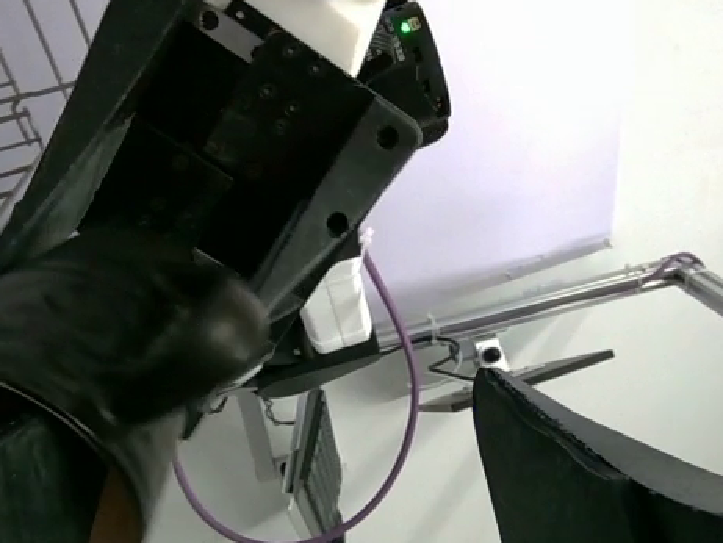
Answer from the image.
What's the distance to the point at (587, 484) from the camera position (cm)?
8.5 centimetres
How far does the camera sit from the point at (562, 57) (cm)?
79.9 centimetres
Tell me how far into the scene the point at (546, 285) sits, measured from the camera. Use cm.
95.4 centimetres
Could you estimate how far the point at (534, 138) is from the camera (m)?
0.838 metres
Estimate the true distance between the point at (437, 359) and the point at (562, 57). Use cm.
42.6 centimetres
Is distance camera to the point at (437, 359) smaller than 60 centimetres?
No
